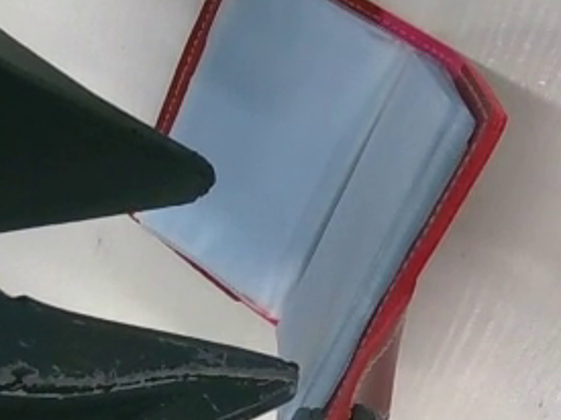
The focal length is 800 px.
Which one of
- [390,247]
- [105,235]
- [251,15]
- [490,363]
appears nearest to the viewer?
[390,247]

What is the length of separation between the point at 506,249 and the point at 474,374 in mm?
38

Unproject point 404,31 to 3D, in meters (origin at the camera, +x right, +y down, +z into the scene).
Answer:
(0.036, -0.050, 0.233)

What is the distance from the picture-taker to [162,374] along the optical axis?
0.154 meters

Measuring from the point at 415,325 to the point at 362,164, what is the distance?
51mm

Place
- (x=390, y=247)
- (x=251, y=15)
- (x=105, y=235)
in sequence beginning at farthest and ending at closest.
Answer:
(x=105, y=235), (x=251, y=15), (x=390, y=247)

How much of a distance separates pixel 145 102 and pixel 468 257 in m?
0.129

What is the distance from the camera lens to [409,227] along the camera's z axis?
0.582ft

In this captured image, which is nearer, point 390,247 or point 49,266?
point 390,247

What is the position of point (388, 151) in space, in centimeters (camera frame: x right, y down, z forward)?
(2.8, -1.5, 21.0)

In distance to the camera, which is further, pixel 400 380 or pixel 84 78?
pixel 84 78

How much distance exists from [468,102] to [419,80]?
29 mm

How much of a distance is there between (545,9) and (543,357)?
94mm

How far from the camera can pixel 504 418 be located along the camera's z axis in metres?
0.223

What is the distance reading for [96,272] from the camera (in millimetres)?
311

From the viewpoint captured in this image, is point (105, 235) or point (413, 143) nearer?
point (413, 143)

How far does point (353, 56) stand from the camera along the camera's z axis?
0.772 ft

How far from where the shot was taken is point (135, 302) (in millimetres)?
301

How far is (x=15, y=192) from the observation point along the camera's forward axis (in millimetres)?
212

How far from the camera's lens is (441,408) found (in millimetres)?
234

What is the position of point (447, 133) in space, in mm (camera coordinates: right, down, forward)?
(37, -17, 178)

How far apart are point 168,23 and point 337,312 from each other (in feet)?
0.453

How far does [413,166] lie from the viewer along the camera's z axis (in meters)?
0.185
